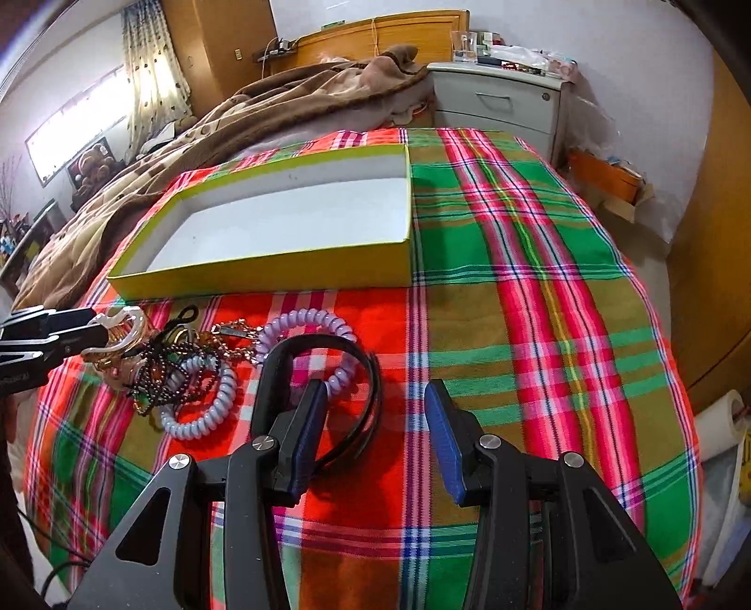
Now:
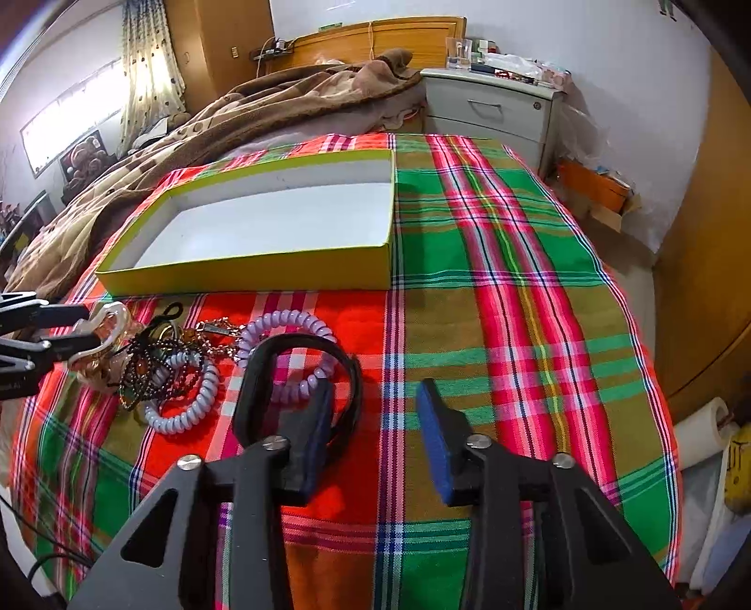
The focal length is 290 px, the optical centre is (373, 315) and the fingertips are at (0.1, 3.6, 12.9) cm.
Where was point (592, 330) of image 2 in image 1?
[614, 323]
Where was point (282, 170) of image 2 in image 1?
[294, 168]
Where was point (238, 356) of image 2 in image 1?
[256, 359]
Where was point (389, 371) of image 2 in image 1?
[413, 370]
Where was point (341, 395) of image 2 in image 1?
[364, 397]
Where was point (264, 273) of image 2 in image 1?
[281, 273]
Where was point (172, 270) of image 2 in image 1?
[185, 272]
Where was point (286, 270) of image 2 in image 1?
[303, 270]
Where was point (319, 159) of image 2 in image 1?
[331, 156]
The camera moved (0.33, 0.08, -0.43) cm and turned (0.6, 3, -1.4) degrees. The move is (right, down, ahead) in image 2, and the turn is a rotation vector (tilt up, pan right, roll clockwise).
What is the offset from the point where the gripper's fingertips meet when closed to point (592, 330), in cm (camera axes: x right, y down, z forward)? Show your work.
Same point in image 1: (614, 323)
Lens distortion: too large to triangulate
Depth by eye ≈ 14.1 cm
Right of the camera ≈ 13.5 cm
Down from the camera ≈ 1.0 cm
From the fingertips = (right, down, depth) − fingertips = (13.5, 1.0, 14.1) − (0.1, 3.6, 12.9) = (13.4, -2.6, 1.2) cm
Between the fingers? no
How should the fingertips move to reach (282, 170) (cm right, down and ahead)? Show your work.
Same point in image 1: (294, 168)
Lens distortion: too large to triangulate
Depth by eye ≈ 25.5 cm
Right of the camera ≈ -9.2 cm
Down from the camera ≈ -14.6 cm
From the fingertips = (right, down, depth) − fingertips = (-9.2, -14.6, 25.5) − (0.1, 3.6, 12.9) = (-9.3, -18.2, 12.6) cm
Between the fingers? no
